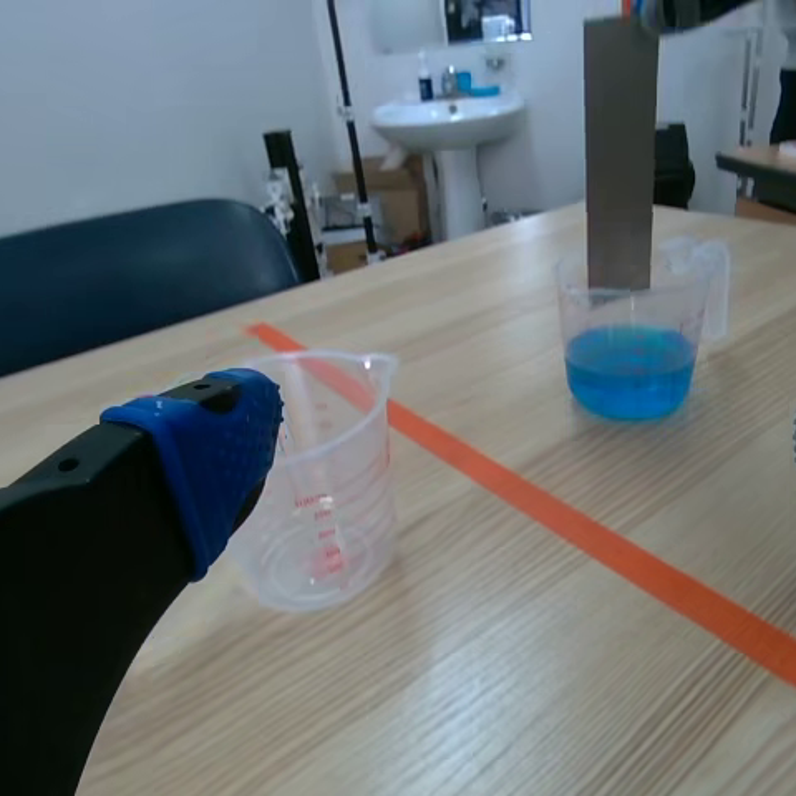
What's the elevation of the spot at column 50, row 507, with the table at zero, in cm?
It's 17.1 cm up.
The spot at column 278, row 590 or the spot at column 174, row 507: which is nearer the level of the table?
It's the spot at column 278, row 590.
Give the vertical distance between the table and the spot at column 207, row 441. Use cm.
Its height is 16.2 cm.
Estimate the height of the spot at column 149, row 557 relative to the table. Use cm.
Its height is 15.5 cm.
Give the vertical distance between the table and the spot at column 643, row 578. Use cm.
It's 0.0 cm up.
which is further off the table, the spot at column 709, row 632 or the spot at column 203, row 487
The spot at column 203, row 487 is higher.
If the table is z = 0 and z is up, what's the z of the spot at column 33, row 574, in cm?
It's 16.7 cm up.
